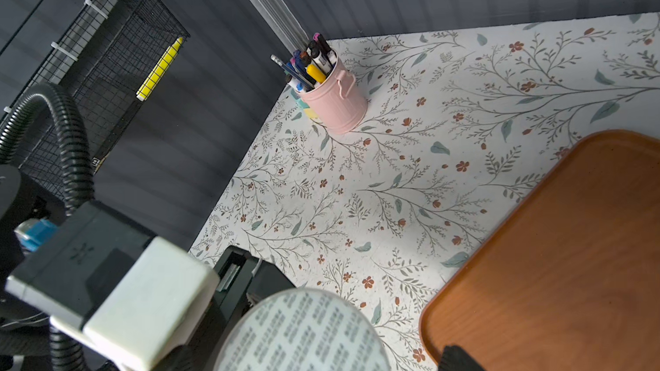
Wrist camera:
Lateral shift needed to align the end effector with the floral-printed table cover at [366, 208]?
71 mm right

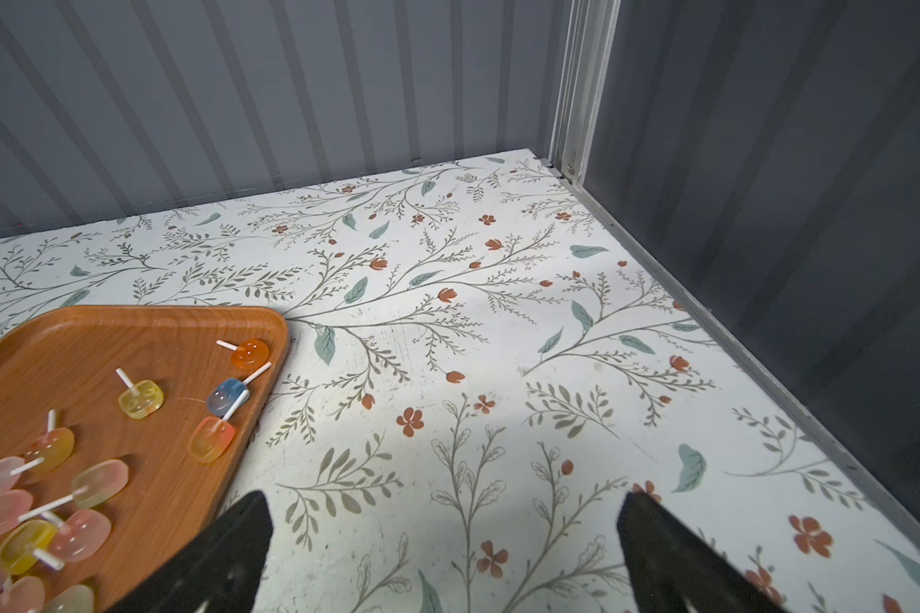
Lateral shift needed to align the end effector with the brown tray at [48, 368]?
284 mm left

